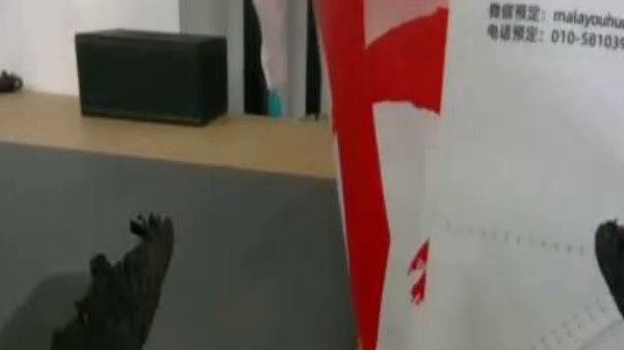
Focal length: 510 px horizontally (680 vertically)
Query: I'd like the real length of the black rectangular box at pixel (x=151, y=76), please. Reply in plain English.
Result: Roughly 22.6 cm.
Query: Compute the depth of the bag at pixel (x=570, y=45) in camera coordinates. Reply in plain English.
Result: 19.6 cm.
